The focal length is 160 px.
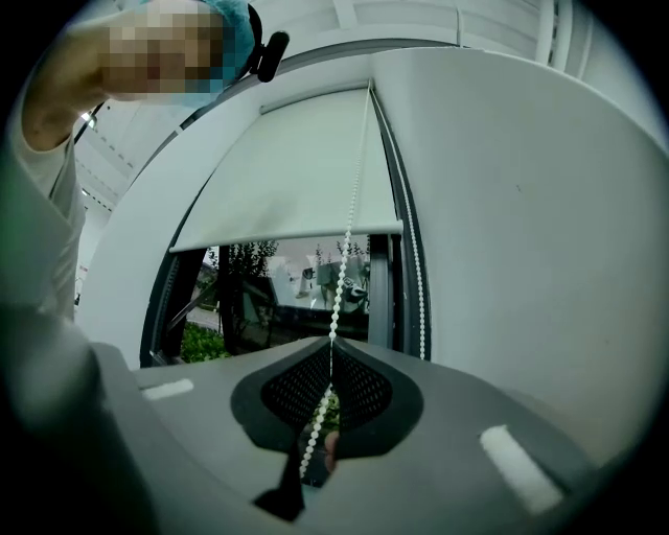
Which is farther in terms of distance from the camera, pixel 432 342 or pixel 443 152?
pixel 432 342

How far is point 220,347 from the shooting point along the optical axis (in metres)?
0.761

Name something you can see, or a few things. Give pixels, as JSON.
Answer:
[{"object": "roller blind", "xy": [293, 177]}]

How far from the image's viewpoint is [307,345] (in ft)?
0.293

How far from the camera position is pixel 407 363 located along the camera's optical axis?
66mm

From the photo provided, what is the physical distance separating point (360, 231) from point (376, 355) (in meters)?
0.225

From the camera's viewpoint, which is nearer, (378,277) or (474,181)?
(474,181)

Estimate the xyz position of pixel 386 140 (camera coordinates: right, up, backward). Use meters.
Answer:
(0.135, 0.336, -0.350)

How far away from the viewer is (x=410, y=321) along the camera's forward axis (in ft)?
0.611

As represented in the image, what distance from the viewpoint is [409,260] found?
21.7 centimetres

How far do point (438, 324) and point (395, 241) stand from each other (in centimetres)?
15.9

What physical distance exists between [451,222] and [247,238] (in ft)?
1.151

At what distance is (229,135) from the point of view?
1.952 ft

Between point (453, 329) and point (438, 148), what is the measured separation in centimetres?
18.1

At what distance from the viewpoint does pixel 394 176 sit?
289 mm

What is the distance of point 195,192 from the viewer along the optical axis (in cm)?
49.7

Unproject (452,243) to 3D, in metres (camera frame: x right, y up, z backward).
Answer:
(0.109, 0.020, -0.128)

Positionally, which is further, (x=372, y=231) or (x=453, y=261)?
(x=372, y=231)
